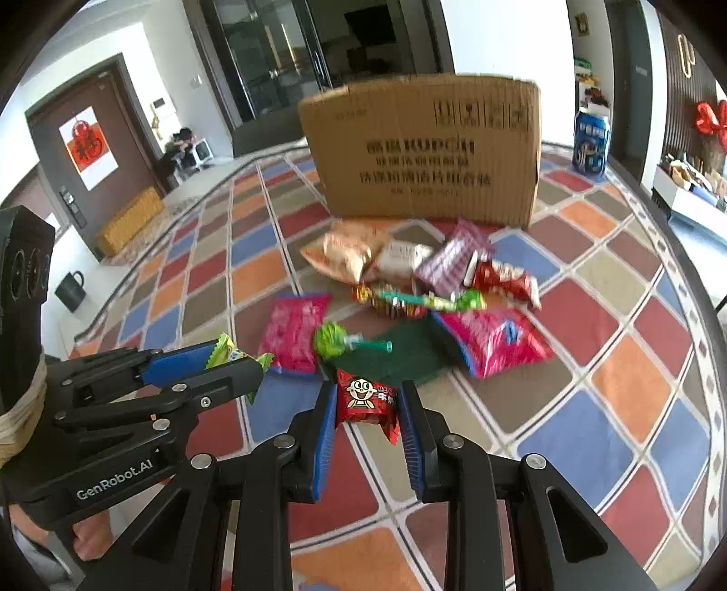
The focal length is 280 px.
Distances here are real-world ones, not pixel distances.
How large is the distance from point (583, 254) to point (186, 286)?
476 mm

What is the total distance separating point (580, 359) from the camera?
15.4cm

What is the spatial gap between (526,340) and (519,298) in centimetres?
5.4

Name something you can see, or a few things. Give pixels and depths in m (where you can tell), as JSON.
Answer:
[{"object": "red candy packet", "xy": [367, 403], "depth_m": 0.106}, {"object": "gold chip bag", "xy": [350, 250], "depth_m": 0.233}, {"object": "cardboard box", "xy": [427, 150], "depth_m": 0.220}, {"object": "blue can", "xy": [590, 143]}, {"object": "purple packet", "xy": [450, 262], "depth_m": 0.212}, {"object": "checkered multicolour cloth", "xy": [613, 378]}]

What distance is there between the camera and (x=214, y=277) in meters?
0.32

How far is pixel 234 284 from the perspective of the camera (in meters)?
0.29

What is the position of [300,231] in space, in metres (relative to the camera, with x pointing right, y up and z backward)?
(-0.083, 0.102, -0.333)

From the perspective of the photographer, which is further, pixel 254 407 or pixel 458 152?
pixel 458 152

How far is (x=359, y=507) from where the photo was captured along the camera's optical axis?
0.429ft

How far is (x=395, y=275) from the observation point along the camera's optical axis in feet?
0.72

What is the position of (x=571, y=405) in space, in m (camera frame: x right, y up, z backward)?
(0.131, -0.059, -0.138)

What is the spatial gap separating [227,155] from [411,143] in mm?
2144

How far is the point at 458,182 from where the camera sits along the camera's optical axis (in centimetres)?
23.5

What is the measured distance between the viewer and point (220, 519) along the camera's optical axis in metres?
0.05

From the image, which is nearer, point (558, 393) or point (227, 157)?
point (558, 393)

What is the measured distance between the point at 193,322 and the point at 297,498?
278 mm

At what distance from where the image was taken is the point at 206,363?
0.14 metres

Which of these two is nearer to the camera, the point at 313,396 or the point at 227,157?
the point at 313,396
